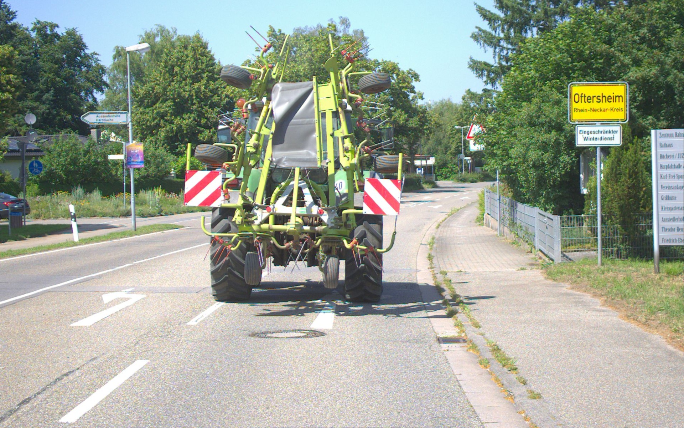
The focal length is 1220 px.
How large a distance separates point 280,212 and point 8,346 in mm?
3654

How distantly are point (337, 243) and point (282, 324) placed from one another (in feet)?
3.80

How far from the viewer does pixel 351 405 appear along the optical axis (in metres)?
8.84

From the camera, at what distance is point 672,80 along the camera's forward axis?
2447 centimetres

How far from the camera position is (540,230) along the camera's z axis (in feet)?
87.8

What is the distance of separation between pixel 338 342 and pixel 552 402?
3840 millimetres

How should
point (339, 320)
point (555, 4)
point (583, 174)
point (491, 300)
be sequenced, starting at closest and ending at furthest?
point (339, 320) < point (491, 300) < point (583, 174) < point (555, 4)

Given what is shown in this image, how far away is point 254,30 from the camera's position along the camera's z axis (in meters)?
14.6

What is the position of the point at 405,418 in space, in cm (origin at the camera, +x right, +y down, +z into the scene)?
(45, 143, 841)

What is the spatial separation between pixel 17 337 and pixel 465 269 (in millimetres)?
11764

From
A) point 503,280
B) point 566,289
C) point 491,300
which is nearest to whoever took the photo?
point 491,300

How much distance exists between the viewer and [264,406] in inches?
347

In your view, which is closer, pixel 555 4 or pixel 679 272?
pixel 679 272

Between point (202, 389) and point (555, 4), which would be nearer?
point (202, 389)

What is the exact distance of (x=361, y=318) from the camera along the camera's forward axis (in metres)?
14.7

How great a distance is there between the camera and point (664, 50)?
24.0m

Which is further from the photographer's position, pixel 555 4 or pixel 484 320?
pixel 555 4

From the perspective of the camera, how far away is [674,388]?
9.06 m

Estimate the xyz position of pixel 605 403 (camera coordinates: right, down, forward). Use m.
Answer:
(1.89, 1.37, 8.65)

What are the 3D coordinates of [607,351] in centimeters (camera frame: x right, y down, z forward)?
(246, 129, 1120)

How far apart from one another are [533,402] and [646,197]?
44.9 feet

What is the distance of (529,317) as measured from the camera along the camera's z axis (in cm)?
1438

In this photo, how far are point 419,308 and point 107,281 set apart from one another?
6259 mm
